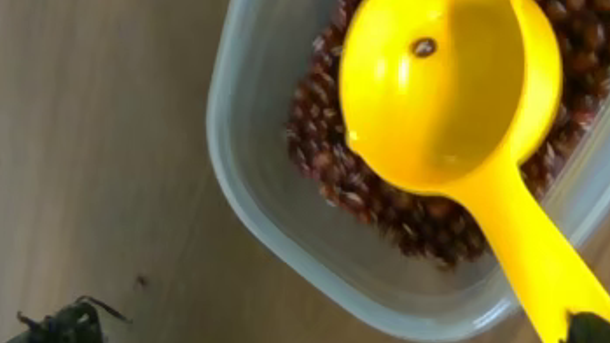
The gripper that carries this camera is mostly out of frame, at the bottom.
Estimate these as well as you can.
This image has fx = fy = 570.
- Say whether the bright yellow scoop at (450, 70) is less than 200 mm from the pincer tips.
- Yes.
